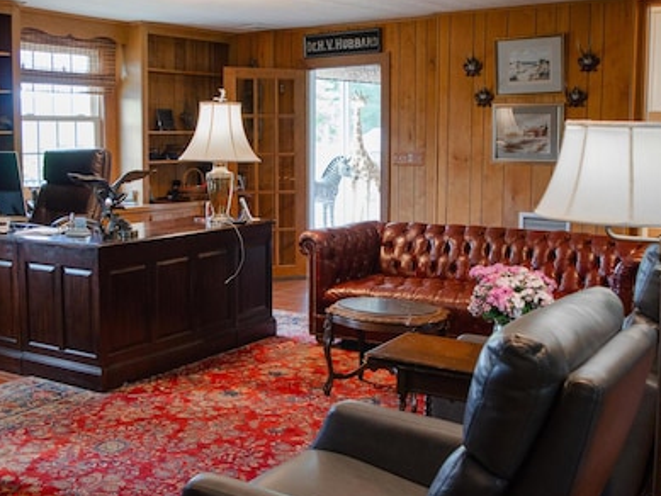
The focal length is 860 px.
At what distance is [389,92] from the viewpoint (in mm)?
7674

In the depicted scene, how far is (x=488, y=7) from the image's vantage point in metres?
6.97

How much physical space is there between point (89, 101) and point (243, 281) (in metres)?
3.00

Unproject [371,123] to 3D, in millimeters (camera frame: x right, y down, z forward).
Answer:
(499, -1538, 10619)

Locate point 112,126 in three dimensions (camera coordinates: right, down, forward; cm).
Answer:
(-199, -111, 779)

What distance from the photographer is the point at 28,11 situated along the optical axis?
681 cm

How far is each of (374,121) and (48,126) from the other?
14.8 ft

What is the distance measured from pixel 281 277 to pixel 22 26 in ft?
10.5

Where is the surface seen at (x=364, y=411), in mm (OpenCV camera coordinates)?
(102, 498, 2633)

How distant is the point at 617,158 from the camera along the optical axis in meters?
2.32

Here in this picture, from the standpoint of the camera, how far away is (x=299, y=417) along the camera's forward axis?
4242 millimetres

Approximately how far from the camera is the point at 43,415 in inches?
166

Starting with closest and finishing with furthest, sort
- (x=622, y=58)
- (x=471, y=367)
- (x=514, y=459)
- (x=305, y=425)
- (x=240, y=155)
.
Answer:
(x=514, y=459), (x=471, y=367), (x=305, y=425), (x=240, y=155), (x=622, y=58)

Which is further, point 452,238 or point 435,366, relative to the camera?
point 452,238

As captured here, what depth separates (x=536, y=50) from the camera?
688cm

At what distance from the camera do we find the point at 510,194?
23.4 feet

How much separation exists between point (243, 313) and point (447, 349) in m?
2.23

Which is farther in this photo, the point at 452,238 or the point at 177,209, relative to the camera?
the point at 177,209

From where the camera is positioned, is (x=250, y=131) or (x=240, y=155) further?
(x=250, y=131)

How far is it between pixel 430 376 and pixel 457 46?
4446 millimetres

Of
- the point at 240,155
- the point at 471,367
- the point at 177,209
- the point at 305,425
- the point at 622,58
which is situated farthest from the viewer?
the point at 177,209

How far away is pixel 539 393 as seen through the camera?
1.63 m

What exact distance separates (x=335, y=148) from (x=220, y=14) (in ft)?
12.1
